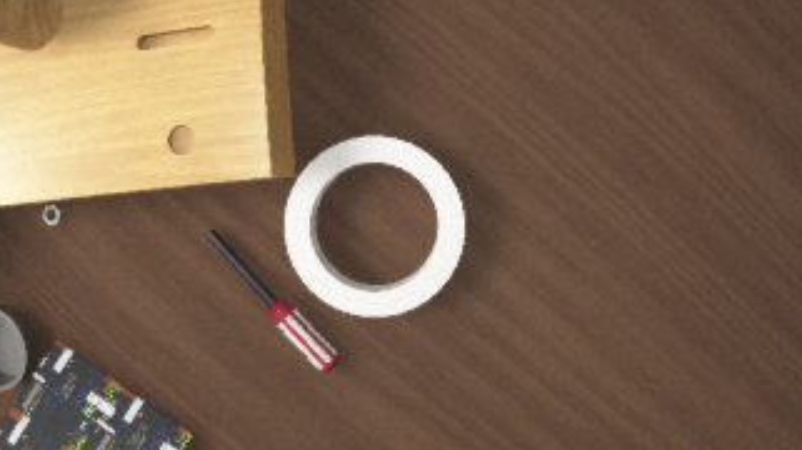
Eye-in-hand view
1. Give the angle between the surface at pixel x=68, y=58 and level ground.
about 0°
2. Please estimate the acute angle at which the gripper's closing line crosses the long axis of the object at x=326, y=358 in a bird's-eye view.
about 47°
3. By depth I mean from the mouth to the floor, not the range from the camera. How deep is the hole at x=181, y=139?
about 0.6 cm
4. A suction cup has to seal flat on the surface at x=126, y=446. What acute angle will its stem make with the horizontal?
about 62°
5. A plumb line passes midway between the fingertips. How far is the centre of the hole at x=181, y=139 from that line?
about 15.5 cm
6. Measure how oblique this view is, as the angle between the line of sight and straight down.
about 4°
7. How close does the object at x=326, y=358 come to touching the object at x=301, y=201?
about 1.9 cm
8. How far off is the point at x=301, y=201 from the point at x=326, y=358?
about 9.7 cm
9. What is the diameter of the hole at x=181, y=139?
about 1.6 cm
